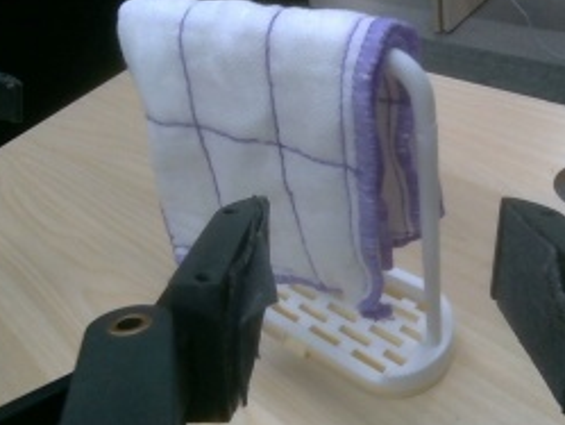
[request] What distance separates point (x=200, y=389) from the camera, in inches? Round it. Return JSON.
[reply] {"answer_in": 3}
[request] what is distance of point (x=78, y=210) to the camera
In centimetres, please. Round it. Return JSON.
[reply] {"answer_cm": 46}
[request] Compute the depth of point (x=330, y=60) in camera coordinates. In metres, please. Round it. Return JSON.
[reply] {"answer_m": 0.16}
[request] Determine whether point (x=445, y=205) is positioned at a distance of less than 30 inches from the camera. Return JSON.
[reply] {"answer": true}
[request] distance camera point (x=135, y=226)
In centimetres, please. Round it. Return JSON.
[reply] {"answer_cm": 43}
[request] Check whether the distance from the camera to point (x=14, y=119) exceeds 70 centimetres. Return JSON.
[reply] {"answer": false}
